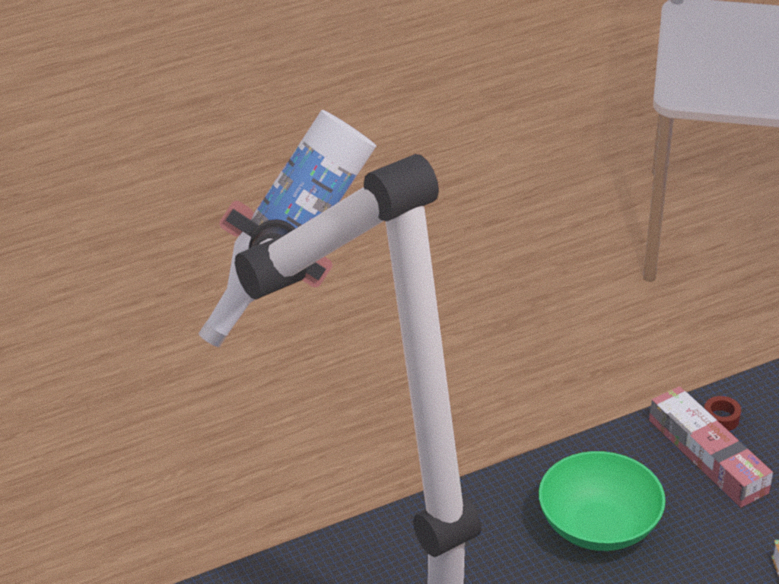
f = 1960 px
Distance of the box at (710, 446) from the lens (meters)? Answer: 2.49 metres.
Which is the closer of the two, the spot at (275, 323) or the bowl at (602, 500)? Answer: The bowl at (602, 500).
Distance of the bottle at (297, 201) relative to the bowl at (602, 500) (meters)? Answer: 0.57 metres.
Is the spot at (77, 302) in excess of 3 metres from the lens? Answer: Yes.
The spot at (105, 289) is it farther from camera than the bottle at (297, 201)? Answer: Yes.
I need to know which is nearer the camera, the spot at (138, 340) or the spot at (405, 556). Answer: The spot at (405, 556).
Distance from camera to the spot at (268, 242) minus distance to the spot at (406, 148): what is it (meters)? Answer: -2.50 metres.
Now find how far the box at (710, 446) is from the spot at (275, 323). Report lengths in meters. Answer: 1.74 metres.
